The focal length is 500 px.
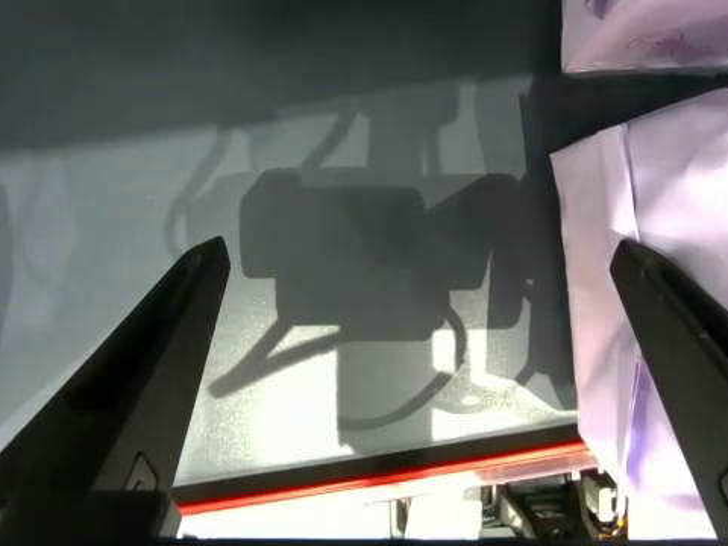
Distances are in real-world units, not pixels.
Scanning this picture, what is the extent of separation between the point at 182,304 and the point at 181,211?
3.19 inches

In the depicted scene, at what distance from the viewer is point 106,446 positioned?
0.072 m

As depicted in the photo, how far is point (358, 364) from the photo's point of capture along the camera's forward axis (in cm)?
18.0

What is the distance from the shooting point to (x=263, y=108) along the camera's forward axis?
0.561 feet

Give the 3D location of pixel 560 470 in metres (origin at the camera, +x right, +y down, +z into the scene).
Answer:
(0.076, 0.077, 0.187)

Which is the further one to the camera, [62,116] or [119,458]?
[62,116]

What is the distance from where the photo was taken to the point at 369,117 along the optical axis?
171mm

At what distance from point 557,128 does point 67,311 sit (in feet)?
0.603

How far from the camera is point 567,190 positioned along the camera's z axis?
155 millimetres

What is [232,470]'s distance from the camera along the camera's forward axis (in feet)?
0.611

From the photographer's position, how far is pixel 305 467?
0.185 m

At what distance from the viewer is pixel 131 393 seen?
8.3 cm

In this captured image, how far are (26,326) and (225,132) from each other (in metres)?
0.099

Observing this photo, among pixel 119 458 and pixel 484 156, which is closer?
pixel 119 458

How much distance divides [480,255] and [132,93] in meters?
0.131

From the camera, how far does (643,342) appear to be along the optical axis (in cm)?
10.8

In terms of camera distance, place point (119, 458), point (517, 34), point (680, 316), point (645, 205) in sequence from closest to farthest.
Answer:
point (119, 458) < point (680, 316) < point (645, 205) < point (517, 34)

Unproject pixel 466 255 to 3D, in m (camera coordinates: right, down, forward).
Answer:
(0.036, -0.006, 0.176)

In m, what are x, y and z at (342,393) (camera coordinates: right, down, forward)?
(-0.008, 0.044, 0.181)

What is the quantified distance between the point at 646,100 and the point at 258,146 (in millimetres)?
136

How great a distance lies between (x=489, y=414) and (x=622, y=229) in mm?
91

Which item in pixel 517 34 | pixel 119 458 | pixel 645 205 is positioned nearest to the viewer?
pixel 119 458

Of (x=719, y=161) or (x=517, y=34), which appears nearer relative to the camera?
(x=719, y=161)
